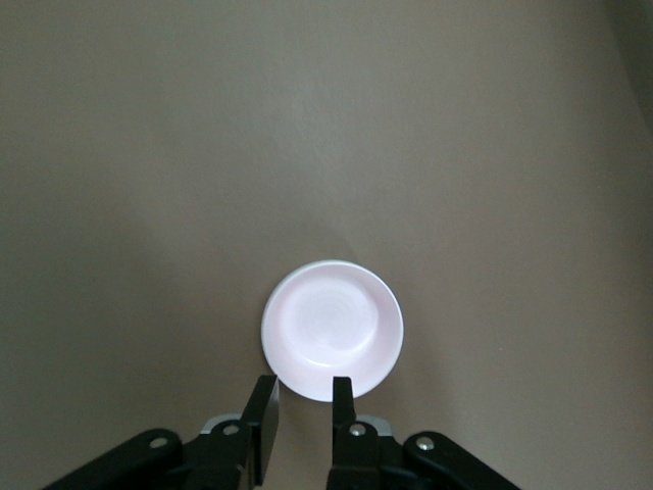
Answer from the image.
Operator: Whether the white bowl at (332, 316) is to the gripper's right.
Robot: yes
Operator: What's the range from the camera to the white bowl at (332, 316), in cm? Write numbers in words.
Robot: thirty-seven centimetres
